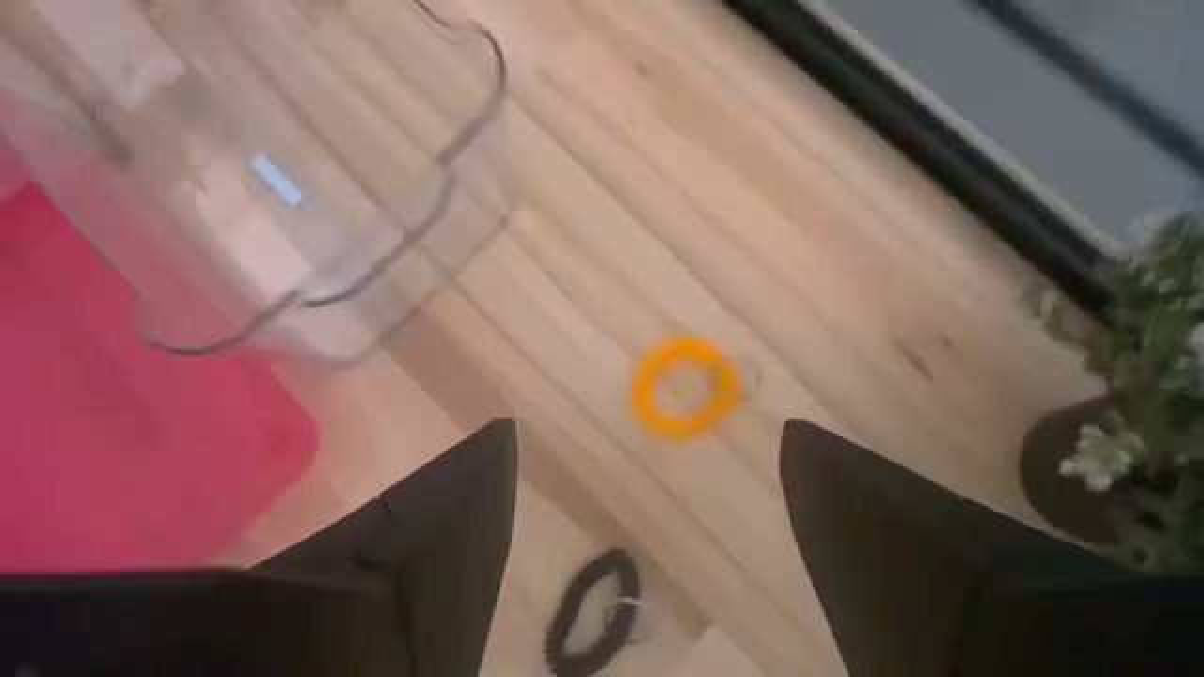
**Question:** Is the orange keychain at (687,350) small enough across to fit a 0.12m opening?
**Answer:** Yes

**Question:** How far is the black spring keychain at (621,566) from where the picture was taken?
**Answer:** About 0.297m

